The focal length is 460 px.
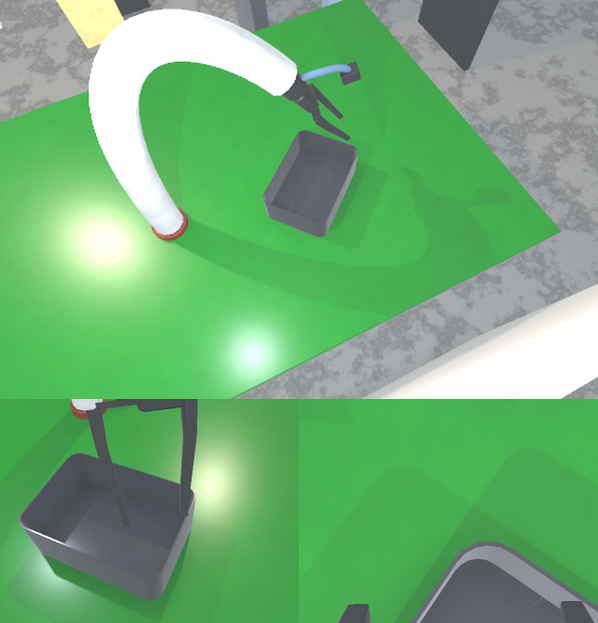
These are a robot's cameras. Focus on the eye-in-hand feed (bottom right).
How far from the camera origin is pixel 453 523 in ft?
1.05

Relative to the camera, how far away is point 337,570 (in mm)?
314

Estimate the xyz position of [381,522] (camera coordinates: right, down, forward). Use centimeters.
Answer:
(-4.6, 0.8, 32.0)

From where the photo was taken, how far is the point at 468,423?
334 mm

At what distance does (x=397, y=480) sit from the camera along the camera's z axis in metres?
0.33

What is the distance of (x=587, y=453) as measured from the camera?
330mm

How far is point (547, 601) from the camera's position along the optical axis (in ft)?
1.01

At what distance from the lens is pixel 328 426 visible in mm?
333

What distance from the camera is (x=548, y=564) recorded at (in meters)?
0.32

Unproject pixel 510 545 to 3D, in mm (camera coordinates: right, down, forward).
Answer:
(43, 23, 318)

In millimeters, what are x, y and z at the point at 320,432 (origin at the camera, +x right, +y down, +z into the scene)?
(-93, -57, 332)

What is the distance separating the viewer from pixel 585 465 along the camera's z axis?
32.8 cm
